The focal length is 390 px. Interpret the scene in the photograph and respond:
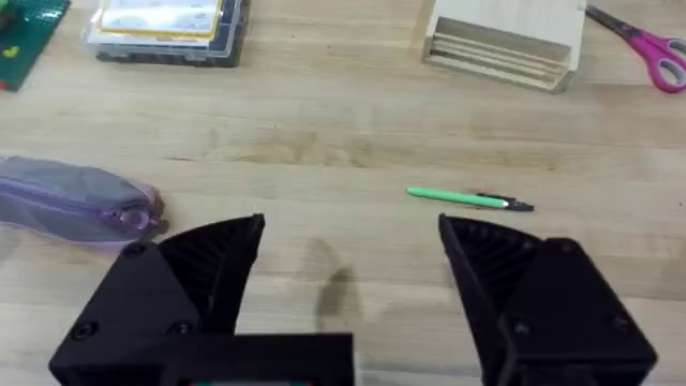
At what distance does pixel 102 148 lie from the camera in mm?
495

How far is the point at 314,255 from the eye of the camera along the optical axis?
0.44m

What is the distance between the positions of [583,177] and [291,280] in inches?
14.44

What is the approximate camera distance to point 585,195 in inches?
18.23

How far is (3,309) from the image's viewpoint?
431 millimetres

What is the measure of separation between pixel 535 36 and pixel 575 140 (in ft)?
0.45

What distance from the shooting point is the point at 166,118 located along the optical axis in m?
0.51

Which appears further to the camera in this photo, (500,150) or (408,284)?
(500,150)

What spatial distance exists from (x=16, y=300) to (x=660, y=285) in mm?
709

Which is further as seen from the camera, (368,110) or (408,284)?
(368,110)

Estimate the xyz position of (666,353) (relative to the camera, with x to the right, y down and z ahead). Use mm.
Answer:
(329, 172, 405)

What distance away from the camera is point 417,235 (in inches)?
17.72

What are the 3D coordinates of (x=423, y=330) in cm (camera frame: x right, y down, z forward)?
(8.1, 15.2, 41.6)

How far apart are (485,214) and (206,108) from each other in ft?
1.23

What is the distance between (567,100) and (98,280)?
610 mm

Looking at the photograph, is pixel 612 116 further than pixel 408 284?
Yes

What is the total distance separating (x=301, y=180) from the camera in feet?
1.56

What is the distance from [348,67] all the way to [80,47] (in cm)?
37.7

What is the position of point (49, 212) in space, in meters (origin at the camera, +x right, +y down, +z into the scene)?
(-0.297, 0.026, 0.390)

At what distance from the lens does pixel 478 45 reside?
505mm

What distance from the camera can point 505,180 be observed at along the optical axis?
1.545ft
